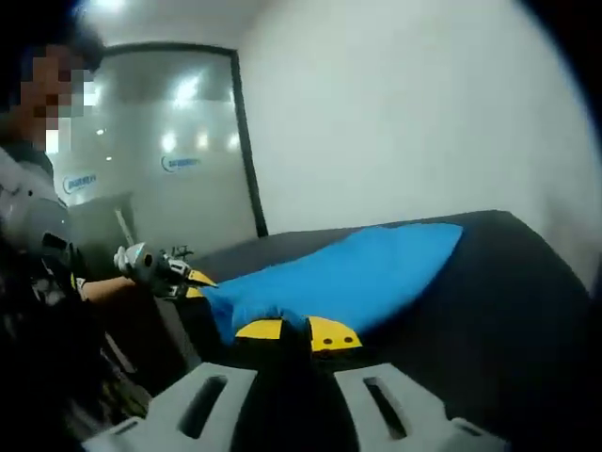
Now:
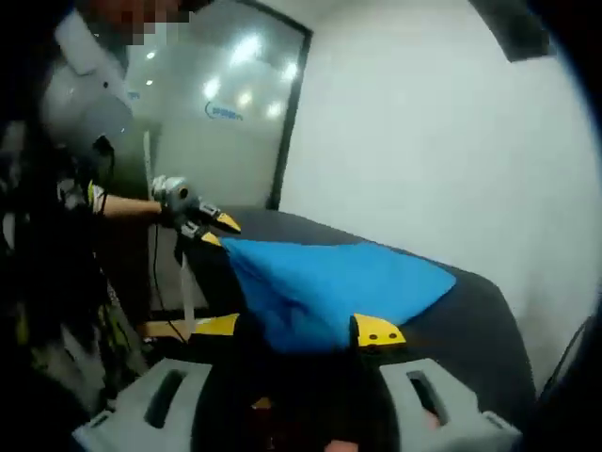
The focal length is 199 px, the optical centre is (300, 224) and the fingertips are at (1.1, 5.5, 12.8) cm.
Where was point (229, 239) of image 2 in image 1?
[208, 287]
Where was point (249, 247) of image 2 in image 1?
[228, 287]
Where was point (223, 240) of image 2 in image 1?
[203, 290]
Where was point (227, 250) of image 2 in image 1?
[208, 299]
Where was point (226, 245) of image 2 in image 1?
[206, 294]
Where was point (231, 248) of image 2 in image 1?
[211, 295]
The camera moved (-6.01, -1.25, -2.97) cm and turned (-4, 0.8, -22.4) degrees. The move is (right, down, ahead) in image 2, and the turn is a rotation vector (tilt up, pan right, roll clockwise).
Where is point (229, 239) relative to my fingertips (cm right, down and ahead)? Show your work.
Same point in image 1: (208, 287)
Lens distortion: too large to triangulate
Depth ≈ 34.8 cm
Right of the camera ≈ -12.8 cm
Down from the camera ≈ 2.7 cm
Offset = (right, down, depth) - fingertips = (-12.8, 2.7, 34.8) - (1.1, 5.5, 12.8) = (-13.9, -2.8, 22.0) cm
Between the fingers? no
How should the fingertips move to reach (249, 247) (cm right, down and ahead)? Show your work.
Same point in image 1: (228, 287)
Lens distortion: too large to triangulate
Depth ≈ 32.0 cm
Right of the camera = (x - centre x) * depth / focal length = (249 - 300) * 32.0 / 199 = -8.2 cm
Down from the camera = (y - centre y) * depth / focal length = (247 - 224) * 32.0 / 199 = 3.7 cm
Offset = (right, down, depth) - fingertips = (-8.2, 3.7, 32.0) - (1.1, 5.5, 12.8) = (-9.3, -1.8, 19.2) cm
Between the fingers? no
